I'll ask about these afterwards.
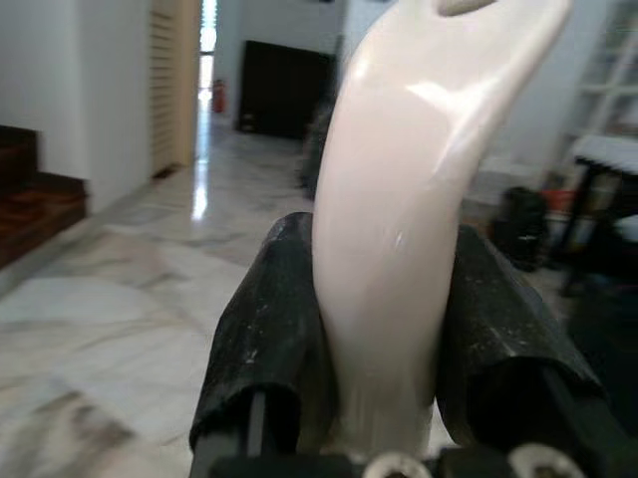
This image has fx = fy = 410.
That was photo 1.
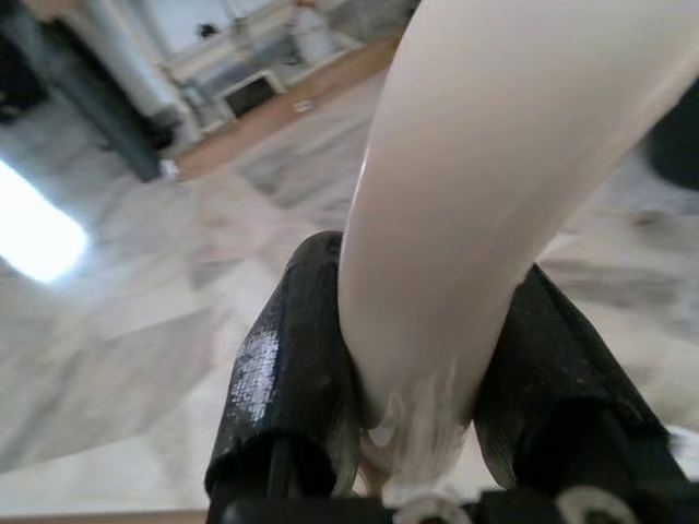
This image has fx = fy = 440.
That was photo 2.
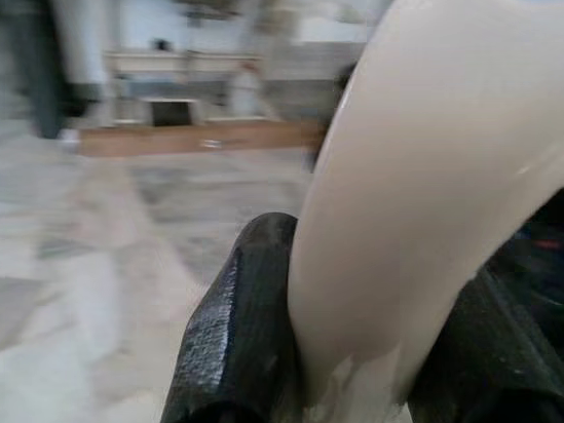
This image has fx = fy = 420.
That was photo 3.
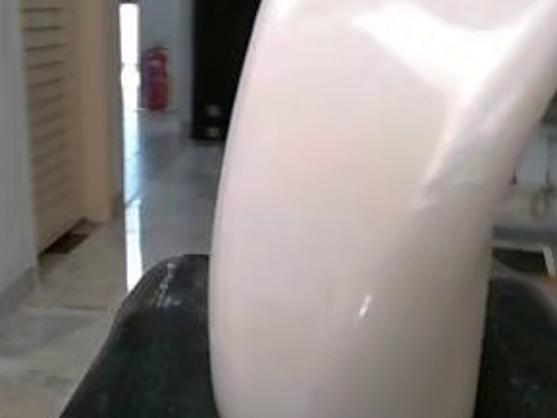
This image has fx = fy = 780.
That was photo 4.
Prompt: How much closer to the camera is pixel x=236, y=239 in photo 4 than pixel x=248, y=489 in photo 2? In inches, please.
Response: 0.8

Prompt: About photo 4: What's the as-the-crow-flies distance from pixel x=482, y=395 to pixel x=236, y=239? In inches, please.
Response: 1.0

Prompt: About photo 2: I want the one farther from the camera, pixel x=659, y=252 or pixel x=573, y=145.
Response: pixel x=659, y=252

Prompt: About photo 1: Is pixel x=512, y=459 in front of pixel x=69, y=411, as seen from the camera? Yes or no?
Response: Yes

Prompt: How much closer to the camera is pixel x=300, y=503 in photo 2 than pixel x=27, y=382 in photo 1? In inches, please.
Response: 33.9

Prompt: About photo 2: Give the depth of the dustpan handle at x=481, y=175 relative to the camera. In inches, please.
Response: 3.0

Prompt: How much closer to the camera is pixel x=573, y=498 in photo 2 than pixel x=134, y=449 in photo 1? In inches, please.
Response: 30.2

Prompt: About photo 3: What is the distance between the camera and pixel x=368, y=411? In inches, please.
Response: 2.7

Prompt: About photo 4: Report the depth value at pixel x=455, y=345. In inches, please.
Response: 2.2

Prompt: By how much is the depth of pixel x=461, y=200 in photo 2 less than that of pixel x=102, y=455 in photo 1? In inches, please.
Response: 29.6

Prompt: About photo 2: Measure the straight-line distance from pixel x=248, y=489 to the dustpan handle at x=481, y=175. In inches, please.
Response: 2.7

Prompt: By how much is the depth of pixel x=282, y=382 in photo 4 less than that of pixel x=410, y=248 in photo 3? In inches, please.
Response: 0.9

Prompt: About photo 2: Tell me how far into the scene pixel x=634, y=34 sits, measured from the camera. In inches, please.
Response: 2.4

